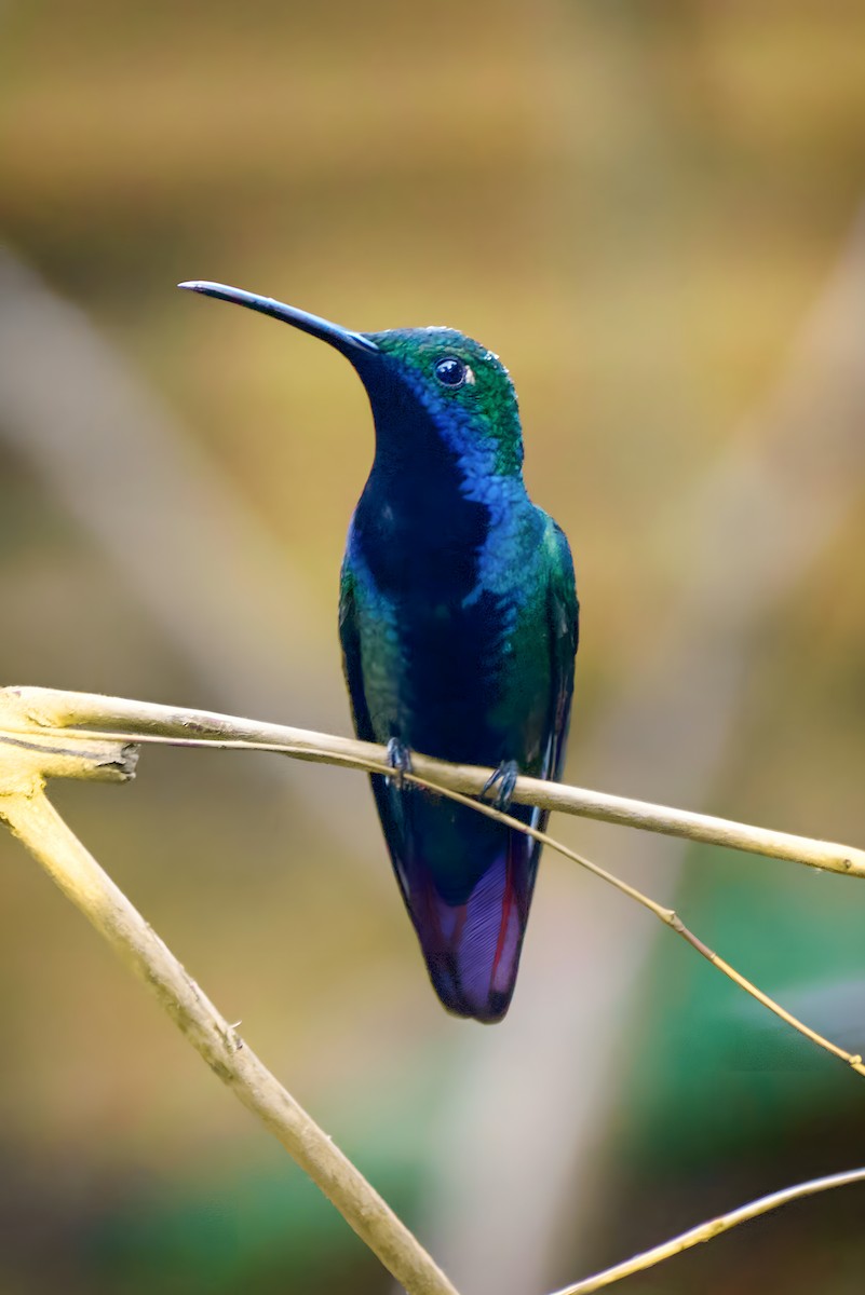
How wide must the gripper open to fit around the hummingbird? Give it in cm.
about 2.8 centimetres
